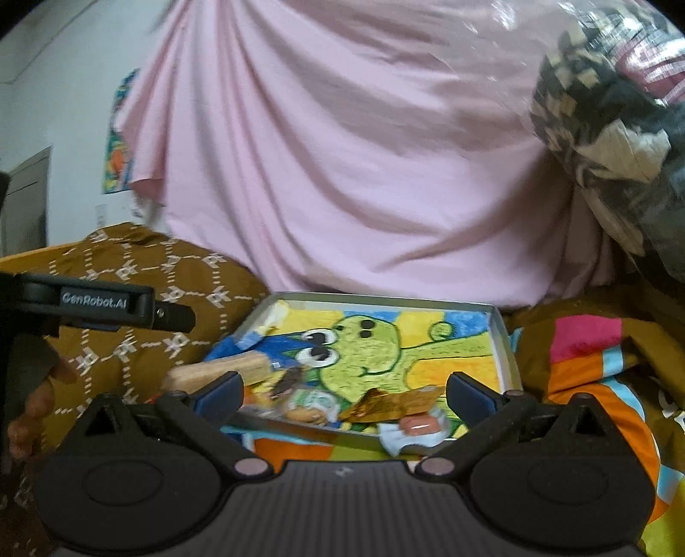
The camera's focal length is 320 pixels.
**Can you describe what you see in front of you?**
I see a shallow tray with a bright cartoon picture on its base and several packets and other items lying in it. Patterned brown and multicoloured fabrics lie around it, and a large cloth hangs behind. My gripper is in the foreground, and part of a hand shows at the left edge.

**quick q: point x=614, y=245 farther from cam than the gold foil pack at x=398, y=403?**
Yes.

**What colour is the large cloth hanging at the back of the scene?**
The large hanging cloth is pale pink.

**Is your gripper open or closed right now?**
My gripper is open, with its two fingers spread apart.

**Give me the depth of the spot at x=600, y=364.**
About 10 inches.

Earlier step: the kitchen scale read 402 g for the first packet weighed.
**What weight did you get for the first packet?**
The first packet weighed 402 g.

